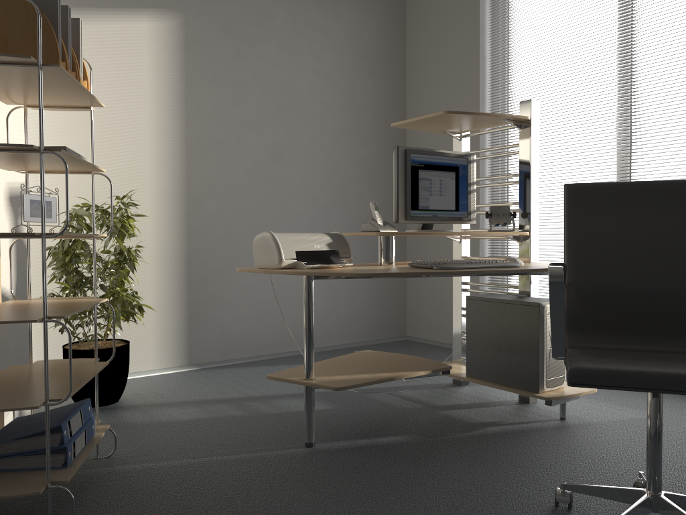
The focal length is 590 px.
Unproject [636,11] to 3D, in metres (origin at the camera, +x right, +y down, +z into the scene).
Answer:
(1.79, -1.50, 3.63)

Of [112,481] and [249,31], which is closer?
[112,481]

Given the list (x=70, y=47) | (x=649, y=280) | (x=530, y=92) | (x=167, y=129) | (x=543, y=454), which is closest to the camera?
(x=649, y=280)

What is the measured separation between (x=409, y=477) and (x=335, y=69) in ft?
10.9

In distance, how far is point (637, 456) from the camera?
2.33 metres

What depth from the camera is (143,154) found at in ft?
12.2

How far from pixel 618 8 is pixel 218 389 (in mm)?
3285

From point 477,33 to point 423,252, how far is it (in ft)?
5.66

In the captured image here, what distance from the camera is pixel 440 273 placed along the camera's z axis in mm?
2287

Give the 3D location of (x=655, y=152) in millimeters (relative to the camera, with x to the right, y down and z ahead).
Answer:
(1868, -627, 3552)

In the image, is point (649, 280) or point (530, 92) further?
point (530, 92)

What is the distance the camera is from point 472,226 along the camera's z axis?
447cm

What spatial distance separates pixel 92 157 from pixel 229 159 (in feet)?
5.96

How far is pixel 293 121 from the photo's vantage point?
4.38 meters

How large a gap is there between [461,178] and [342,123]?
179 cm

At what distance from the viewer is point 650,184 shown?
1.96 m

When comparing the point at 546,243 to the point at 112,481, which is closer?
the point at 112,481

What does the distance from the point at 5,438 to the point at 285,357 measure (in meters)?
2.51

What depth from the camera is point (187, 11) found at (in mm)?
3883

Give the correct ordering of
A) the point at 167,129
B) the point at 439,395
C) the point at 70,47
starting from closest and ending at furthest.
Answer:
the point at 70,47, the point at 439,395, the point at 167,129

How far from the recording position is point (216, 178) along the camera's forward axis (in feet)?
13.2

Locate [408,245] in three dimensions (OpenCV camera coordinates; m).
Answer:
(0.56, -0.11, 5.04)

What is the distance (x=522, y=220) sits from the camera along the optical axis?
10.1 ft
